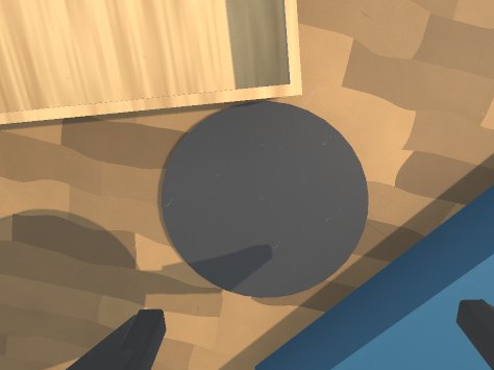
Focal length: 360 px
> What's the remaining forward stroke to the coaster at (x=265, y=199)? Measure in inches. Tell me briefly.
The approach depth from the fingertips to the coaster at (x=265, y=199) is about 3.1 inches.
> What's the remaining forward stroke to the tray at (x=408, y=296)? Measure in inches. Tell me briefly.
The approach depth from the fingertips to the tray at (x=408, y=296) is about 2.0 inches.
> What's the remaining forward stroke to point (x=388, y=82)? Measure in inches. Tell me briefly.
The approach depth from the fingertips to point (x=388, y=82) is about 3.3 inches.
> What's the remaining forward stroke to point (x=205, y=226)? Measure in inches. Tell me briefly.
The approach depth from the fingertips to point (x=205, y=226) is about 3.1 inches.
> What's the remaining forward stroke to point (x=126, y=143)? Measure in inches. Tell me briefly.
The approach depth from the fingertips to point (x=126, y=143) is about 3.4 inches.
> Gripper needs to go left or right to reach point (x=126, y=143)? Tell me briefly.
Relative to the end effector, point (x=126, y=143) falls on the left.
